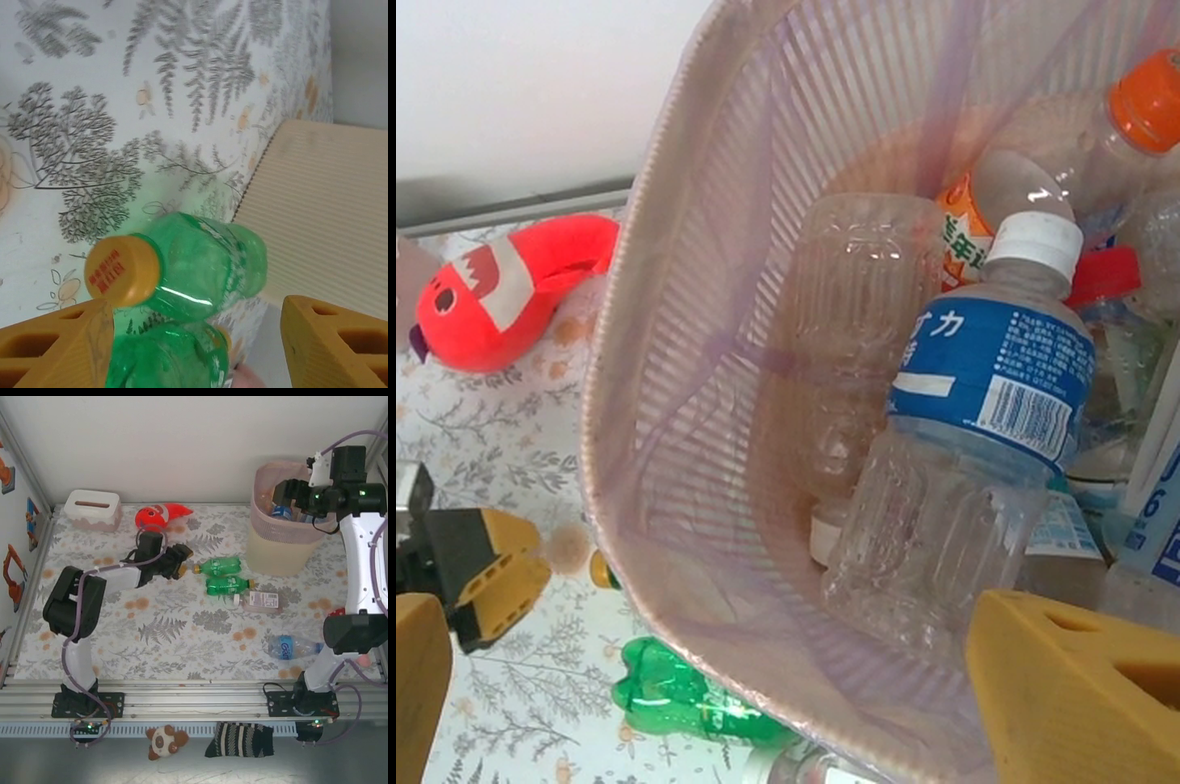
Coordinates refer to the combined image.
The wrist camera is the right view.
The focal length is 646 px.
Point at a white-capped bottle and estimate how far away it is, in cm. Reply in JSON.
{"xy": [976, 393], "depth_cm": 20.7}
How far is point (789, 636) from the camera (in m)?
0.160
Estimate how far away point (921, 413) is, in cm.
21.7
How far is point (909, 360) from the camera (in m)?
0.229
